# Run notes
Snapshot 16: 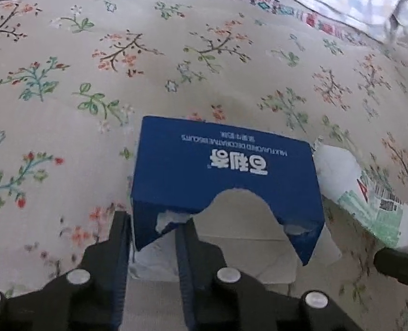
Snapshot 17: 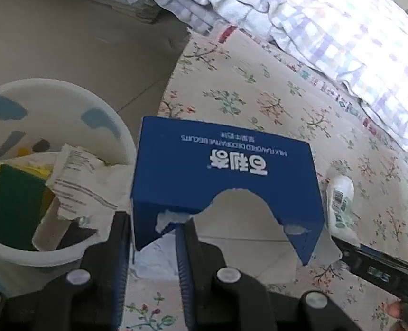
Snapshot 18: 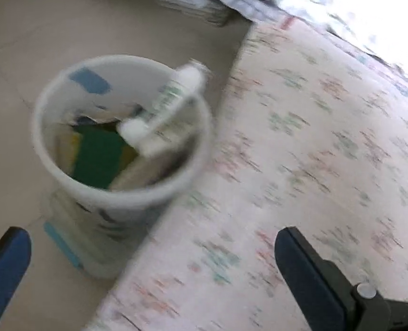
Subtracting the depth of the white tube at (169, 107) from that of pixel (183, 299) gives -9.5 cm.
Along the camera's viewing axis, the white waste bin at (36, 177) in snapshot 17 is 24.2 cm out.
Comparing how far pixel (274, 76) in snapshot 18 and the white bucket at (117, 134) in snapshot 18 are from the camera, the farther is pixel (274, 76) in snapshot 18.
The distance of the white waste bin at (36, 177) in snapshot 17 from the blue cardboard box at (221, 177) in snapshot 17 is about 19.8 cm.
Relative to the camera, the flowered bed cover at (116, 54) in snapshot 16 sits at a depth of 20.9 cm.
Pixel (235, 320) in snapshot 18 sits 19.9 cm from the camera.
